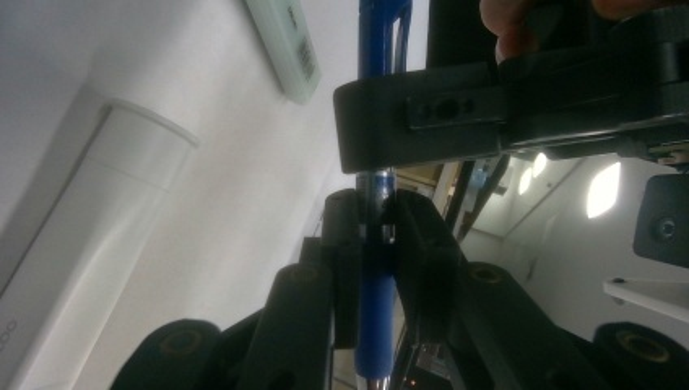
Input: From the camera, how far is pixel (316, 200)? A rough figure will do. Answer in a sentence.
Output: From the lens, pixel (316, 200) is about 30 cm away.
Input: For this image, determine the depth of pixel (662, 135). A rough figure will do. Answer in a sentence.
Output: Pixel (662, 135) is at a depth of 11 cm.
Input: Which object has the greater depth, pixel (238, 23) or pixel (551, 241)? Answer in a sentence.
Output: When pixel (238, 23) and pixel (551, 241) are compared by camera distance, the farther is pixel (551, 241).
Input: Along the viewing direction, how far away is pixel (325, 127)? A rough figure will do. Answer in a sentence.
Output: Seen from the camera, pixel (325, 127) lies at a depth of 27 cm.
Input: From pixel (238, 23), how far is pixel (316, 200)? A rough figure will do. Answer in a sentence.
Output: Between pixel (238, 23) and pixel (316, 200), the distance is 17 cm.
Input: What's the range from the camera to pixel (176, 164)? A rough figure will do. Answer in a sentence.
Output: From where the picture was taken, pixel (176, 164) is about 10 cm away.
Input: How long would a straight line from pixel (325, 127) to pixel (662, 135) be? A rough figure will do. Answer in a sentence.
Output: Taking depth into account, pixel (325, 127) and pixel (662, 135) are 20 cm apart.
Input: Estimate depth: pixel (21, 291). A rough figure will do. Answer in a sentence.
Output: From the viewpoint of this photo, pixel (21, 291) is 9 cm away.
